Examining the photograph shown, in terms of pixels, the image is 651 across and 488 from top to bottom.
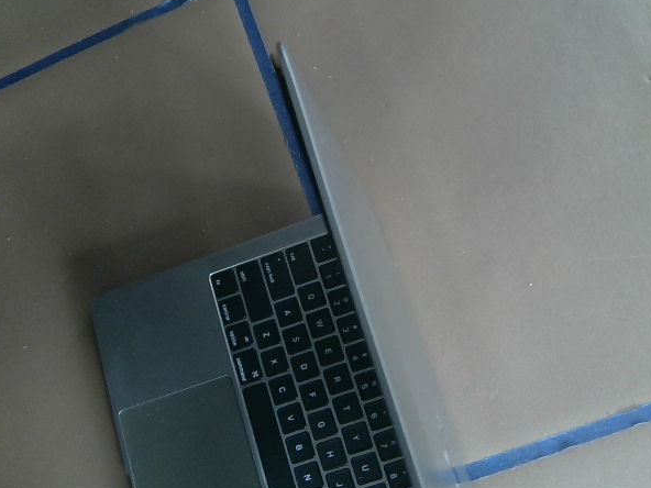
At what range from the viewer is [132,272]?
38.2 centimetres

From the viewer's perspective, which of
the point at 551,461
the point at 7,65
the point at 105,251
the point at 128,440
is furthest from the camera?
the point at 7,65

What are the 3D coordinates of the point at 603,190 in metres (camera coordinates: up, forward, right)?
(0.035, 0.337, 0.182)

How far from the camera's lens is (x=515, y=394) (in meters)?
0.324

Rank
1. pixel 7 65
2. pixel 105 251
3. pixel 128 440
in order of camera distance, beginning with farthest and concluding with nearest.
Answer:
pixel 7 65, pixel 105 251, pixel 128 440

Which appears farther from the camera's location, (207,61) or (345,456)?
(207,61)

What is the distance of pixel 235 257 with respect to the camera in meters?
0.366

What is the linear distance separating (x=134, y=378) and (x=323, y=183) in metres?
0.284

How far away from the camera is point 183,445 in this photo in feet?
1.144

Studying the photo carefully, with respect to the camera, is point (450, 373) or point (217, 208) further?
point (217, 208)

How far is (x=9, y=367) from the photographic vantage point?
0.385 meters

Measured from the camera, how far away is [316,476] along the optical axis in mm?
329

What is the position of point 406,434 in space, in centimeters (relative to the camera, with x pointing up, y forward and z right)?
(-4.9, 13.0, 2.1)

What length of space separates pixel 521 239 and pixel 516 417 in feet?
0.376

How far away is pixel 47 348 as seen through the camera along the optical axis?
38.3 cm

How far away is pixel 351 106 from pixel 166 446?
0.275m

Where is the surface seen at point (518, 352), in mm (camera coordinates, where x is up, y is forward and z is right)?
(-70, 328, 124)

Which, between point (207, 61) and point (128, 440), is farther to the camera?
point (207, 61)

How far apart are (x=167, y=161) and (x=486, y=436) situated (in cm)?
29.9

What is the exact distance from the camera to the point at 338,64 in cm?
38.4

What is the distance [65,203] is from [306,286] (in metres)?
0.207

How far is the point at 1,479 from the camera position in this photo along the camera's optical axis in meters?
0.371

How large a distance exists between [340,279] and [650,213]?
8.07 inches
